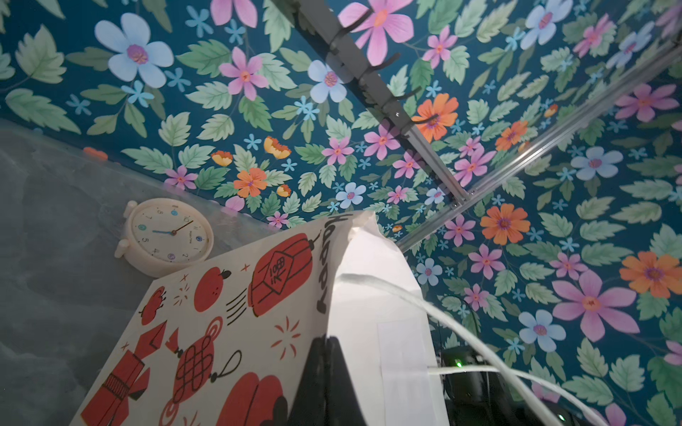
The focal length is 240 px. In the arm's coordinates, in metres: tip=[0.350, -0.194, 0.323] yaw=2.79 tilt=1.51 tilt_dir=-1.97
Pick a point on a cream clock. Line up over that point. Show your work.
Cream clock: at (167, 241)
Where the gripper would land: (287, 379)
Offset right in the picture ≈ -0.092 m
Offset up in the picture ≈ 0.245 m
Picture right, in the arm's axes = (cos(yaw), sin(yaw)) = (cos(2.79), sin(2.79)) = (-0.939, 0.344)
Picture up, in the arm's axes = (-sin(yaw), cos(yaw)) = (-0.344, -0.939)
Move = offset right × picture right + offset up × picture up = -0.092 × (-0.939, 0.344) + 0.245 × (-0.344, -0.939) = (0.002, -0.262) m
New position = tip + move = (0.350, -0.194) + (0.002, -0.262) = (0.352, -0.456) m
Distance to move = √(0.002² + (-0.262)²) = 0.262 m
Lined up before the move (within 0.02 m)? 0.262 ≥ 0.02, so no
